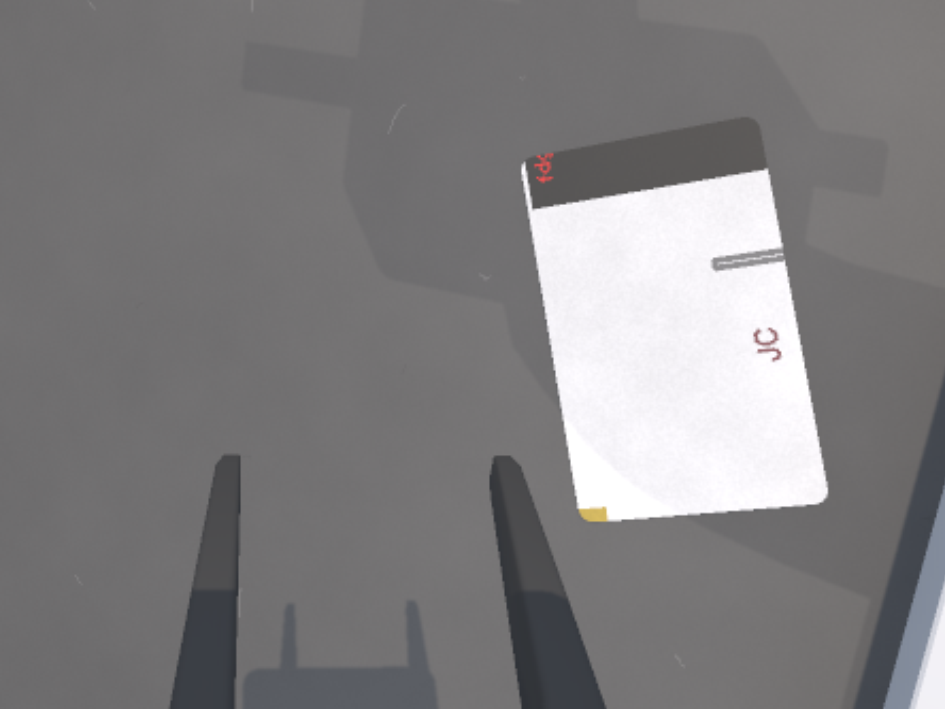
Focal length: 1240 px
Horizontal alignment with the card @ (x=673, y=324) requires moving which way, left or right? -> Easy: right.
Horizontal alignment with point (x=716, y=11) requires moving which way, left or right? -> Easy: right.
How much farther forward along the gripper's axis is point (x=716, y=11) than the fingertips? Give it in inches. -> 6.5 inches ahead.
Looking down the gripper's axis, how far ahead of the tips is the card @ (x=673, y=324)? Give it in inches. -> About 4.8 inches.
